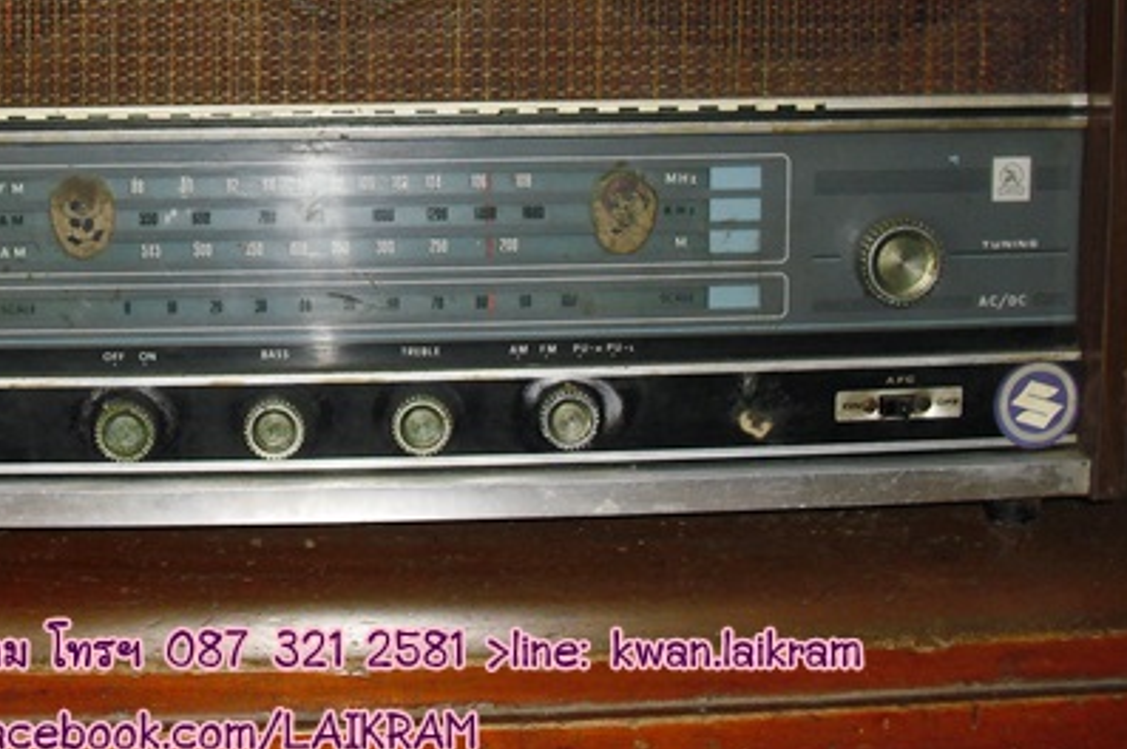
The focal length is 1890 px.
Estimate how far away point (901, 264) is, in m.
0.74
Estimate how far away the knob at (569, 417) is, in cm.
74.0
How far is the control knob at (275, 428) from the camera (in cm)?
73.5
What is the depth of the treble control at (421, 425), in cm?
73.8
